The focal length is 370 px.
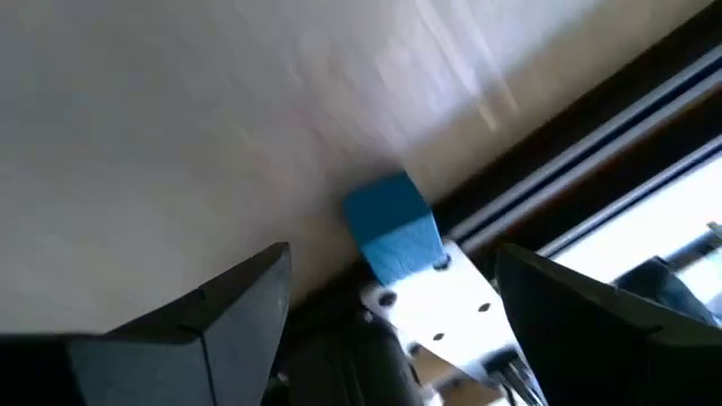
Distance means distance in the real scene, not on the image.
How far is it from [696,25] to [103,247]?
0.242 meters

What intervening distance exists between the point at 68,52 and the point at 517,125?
0.502 ft

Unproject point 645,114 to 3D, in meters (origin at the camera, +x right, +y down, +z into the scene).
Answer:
(0.115, -0.035, 0.145)

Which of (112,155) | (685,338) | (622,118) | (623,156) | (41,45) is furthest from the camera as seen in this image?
(623,156)

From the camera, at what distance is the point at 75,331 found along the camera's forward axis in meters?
0.156

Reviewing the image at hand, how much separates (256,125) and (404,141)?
5.5cm

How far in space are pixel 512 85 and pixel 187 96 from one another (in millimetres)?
115

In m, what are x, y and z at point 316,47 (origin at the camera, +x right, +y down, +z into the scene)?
(-0.013, -0.048, 0.112)

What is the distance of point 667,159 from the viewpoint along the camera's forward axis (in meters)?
0.163

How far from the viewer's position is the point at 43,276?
0.446ft

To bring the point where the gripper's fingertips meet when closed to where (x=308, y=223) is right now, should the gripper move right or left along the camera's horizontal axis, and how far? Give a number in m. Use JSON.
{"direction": "left", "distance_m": 0.032}

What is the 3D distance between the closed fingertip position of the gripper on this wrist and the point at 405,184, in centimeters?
4.3

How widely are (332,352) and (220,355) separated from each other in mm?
109

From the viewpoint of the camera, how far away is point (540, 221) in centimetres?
17.3

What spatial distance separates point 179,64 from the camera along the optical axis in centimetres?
10.5

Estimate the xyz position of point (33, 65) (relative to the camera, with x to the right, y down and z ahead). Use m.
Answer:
(-0.087, -0.036, 0.097)

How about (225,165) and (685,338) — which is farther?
(225,165)

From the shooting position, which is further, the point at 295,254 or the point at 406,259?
the point at 295,254

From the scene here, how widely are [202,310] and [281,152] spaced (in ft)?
0.245

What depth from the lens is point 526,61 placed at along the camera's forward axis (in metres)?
0.133

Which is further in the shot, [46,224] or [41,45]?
[46,224]

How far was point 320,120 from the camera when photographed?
5.00 inches

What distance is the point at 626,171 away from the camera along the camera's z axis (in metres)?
0.167

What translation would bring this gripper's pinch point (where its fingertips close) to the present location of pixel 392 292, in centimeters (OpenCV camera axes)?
(0.4, 2.2, 5.5)

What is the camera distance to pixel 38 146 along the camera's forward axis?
0.109 metres

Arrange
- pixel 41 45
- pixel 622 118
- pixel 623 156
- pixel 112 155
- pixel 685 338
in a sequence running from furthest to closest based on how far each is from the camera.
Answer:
pixel 623 156, pixel 622 118, pixel 112 155, pixel 41 45, pixel 685 338

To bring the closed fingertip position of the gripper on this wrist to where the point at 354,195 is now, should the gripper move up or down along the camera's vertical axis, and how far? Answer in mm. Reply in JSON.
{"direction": "up", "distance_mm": 21}
